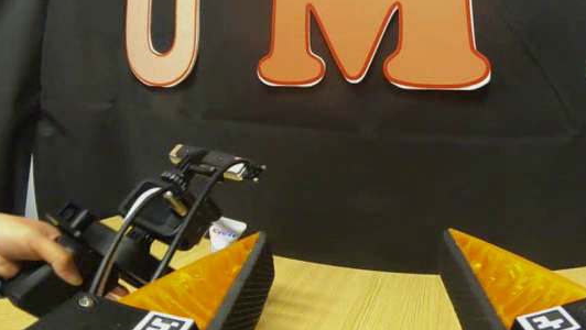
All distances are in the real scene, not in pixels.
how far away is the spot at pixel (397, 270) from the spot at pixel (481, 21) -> About 48 centimeters.
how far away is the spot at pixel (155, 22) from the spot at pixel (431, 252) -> About 73 centimeters.
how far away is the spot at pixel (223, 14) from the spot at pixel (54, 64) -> About 58 centimeters.
